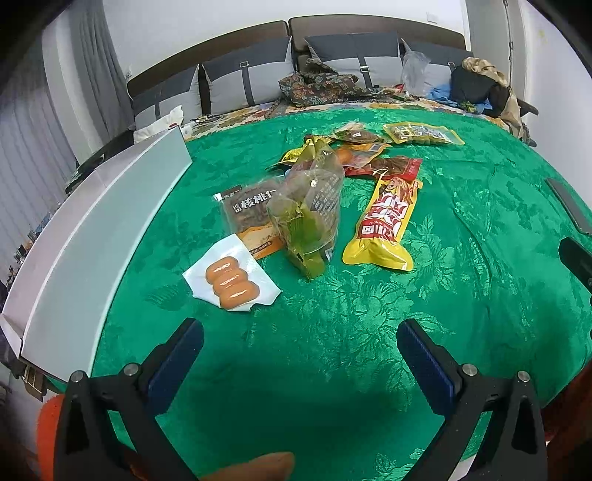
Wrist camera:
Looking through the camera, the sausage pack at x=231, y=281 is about 0.20 m away.
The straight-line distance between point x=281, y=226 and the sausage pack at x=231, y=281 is 0.07 m.
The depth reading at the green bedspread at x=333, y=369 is 0.15 m.
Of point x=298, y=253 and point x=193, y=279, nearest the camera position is point x=298, y=253.
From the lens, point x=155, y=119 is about 1.09 m away.
